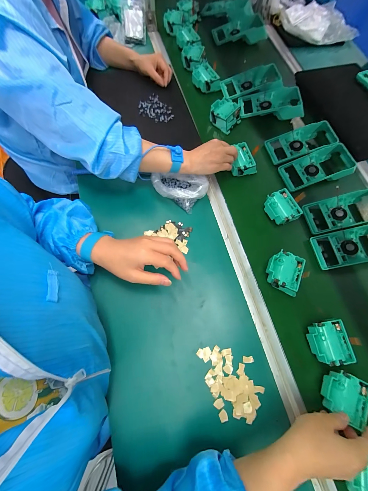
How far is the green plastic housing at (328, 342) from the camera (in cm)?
38.9
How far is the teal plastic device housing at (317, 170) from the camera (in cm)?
54.5
